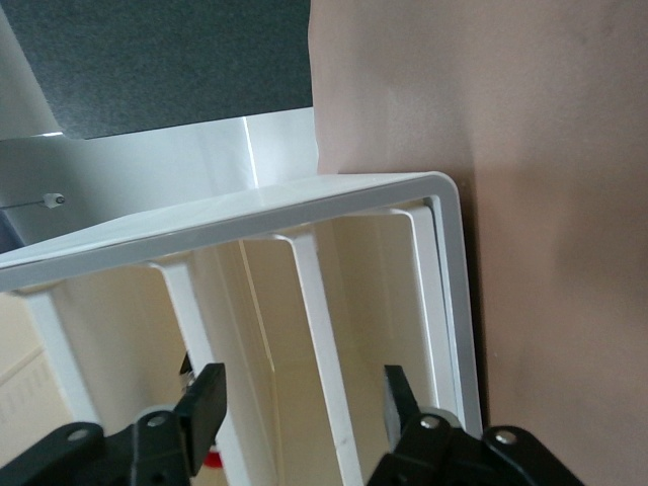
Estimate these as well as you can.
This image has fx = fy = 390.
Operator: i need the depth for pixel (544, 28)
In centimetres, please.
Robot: Roughly 14.3 cm from the viewpoint.
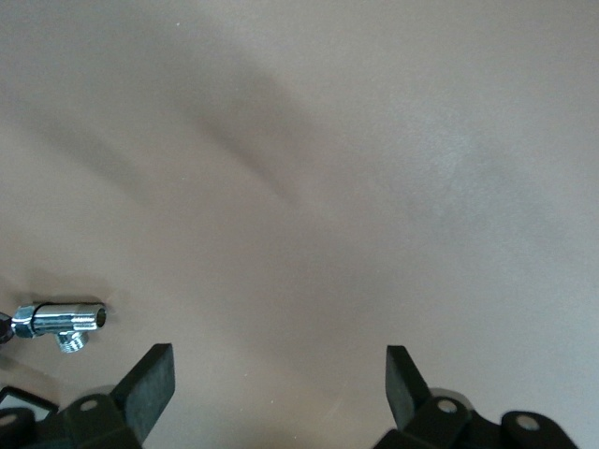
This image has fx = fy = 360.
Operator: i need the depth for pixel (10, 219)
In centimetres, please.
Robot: Roughly 24.1 cm from the viewpoint.
